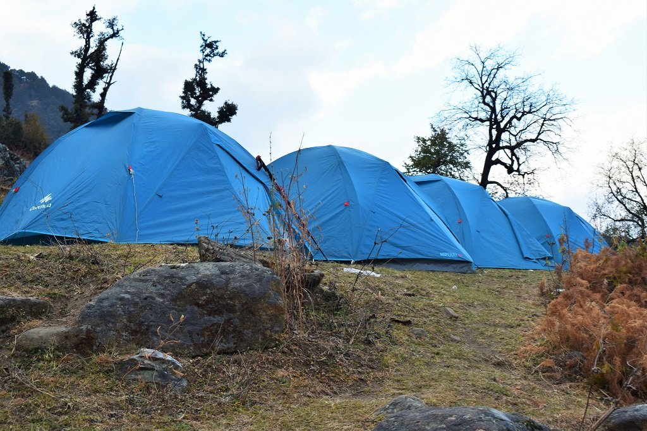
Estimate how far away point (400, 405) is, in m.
3.525
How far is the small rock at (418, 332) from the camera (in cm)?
559.4
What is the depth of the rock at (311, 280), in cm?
549.2
